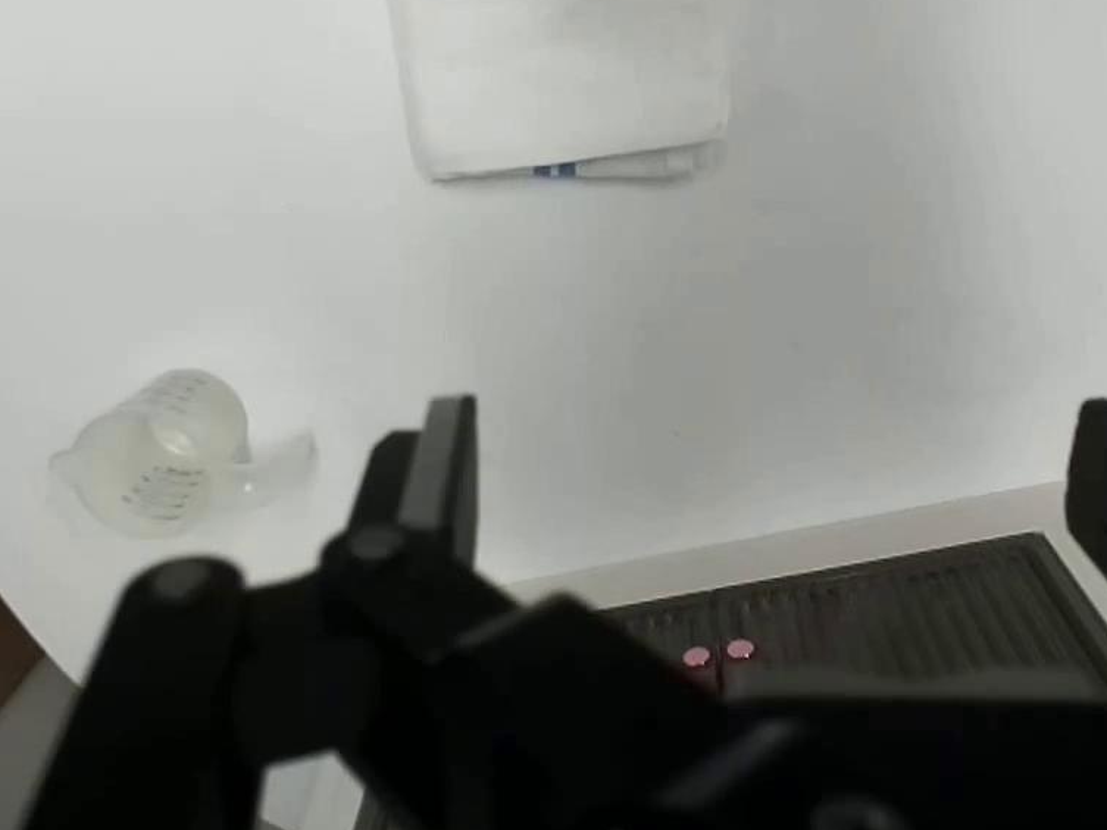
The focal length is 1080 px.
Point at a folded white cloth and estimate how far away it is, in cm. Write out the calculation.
Pixel: (565, 34)
Edges: (397, 56), (728, 26)
Span in pixels = √((728 − 397)² + (56 − 26)²) = 332 px
Real span ≈ 18.1 cm
Depth = focal length × real span ÷ span in pixels = 1080 × 18.1 ÷ 332 = 58.9 cm
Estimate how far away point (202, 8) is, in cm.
61.4
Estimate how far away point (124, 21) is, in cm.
62.2
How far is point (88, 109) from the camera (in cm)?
64.3
